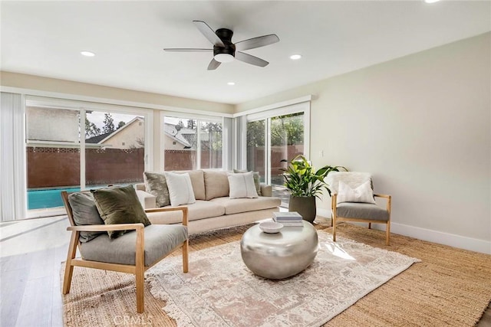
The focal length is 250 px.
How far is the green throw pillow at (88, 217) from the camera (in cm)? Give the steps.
Endpoints: (77, 191), (92, 239)
Actual size ≈ 40.0 cm
Apparent size = √((92 − 77)² + (239 − 191)²) = 50 px
Depth = focal length × actual size ÷ apparent size = 250 × 40.0 ÷ 50 = 200.0 cm
